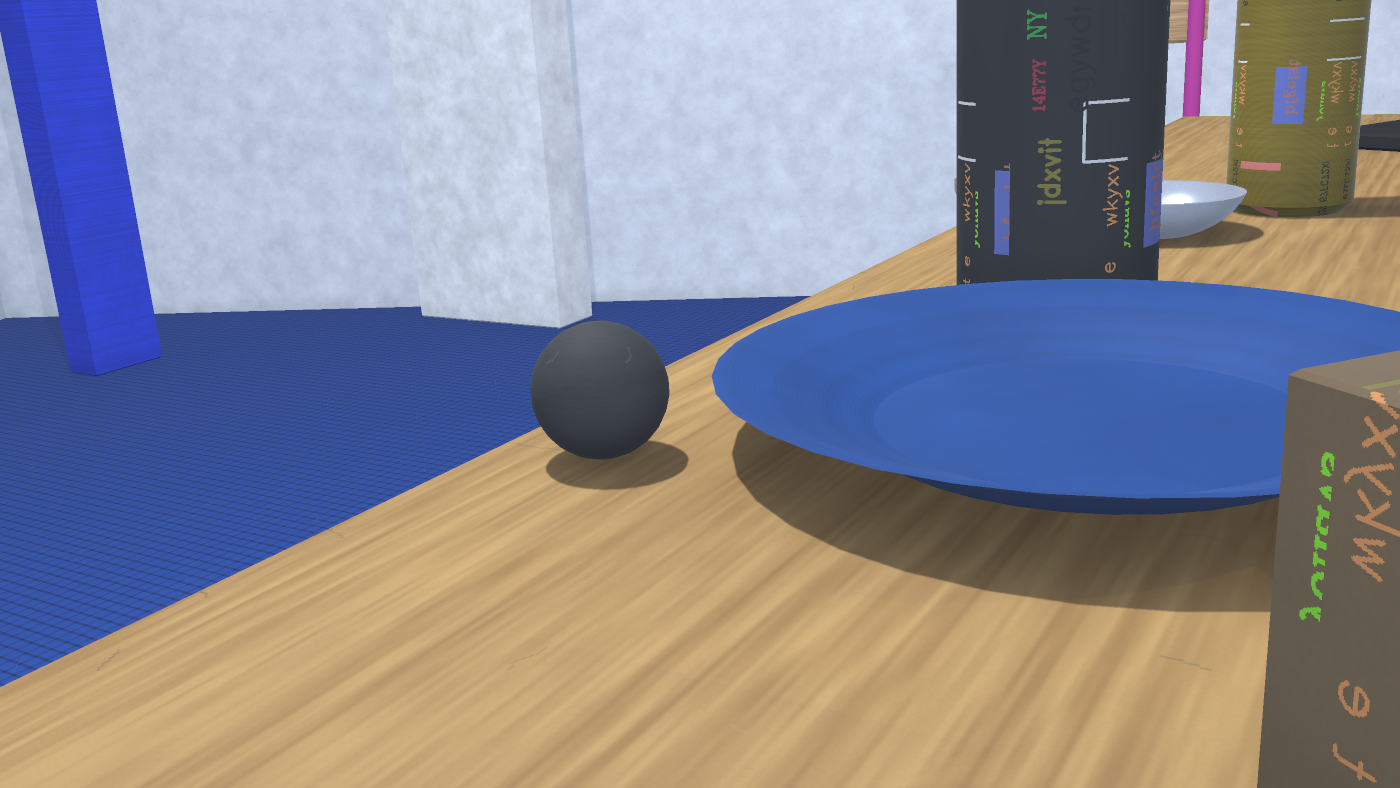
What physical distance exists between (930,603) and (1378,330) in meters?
0.207

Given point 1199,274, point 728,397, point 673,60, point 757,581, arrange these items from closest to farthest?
point 757,581
point 728,397
point 1199,274
point 673,60

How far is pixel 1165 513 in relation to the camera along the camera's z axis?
30.5cm

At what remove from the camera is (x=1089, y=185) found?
0.474 m

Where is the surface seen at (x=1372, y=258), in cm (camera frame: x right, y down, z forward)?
(30.1, -6.1, 56.9)

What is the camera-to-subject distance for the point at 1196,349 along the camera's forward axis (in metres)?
0.416

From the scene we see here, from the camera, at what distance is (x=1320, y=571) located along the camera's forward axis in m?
0.157

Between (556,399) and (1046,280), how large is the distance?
0.678 ft

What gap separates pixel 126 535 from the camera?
2093mm

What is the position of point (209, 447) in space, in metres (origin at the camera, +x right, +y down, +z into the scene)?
(-0.975, 0.106, 2.525)

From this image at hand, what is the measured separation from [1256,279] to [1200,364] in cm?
15.9

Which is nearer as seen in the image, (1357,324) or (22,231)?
(1357,324)

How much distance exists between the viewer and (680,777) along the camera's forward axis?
212 mm

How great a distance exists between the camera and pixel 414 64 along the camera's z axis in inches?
131.32

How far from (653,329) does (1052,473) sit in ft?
9.682

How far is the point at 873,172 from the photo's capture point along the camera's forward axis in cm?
341.6

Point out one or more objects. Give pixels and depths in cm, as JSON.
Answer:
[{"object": "plate", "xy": [1053, 387], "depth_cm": 39.7}]

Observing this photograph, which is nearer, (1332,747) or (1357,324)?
(1332,747)
